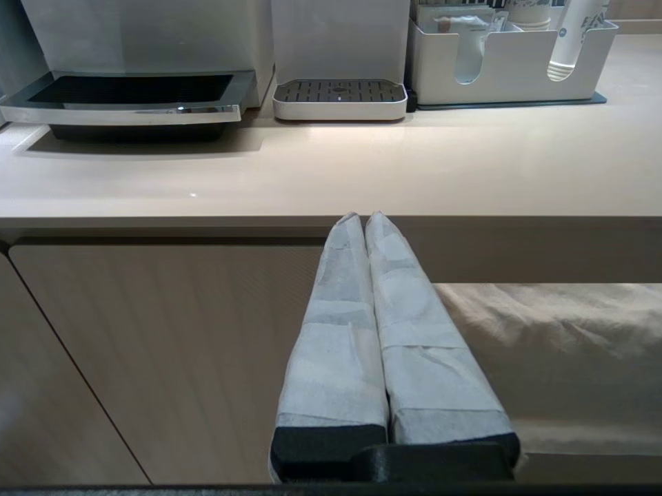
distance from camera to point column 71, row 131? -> Point column 71, row 131 has a depth from the camera of 58.7 centimeters.
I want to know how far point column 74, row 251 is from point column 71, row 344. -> Point column 74, row 251 and point column 71, row 344 sit about 18.1 centimeters from each other.
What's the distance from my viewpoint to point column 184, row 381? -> The depth at point column 184, row 381 is 65.0 centimeters.
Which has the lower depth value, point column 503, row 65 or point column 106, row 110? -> Measured from the camera, the closer of point column 503, row 65 and point column 106, row 110 is point column 106, row 110.
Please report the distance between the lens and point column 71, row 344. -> The estimated depth of point column 71, row 344 from the camera is 59.6 centimeters.
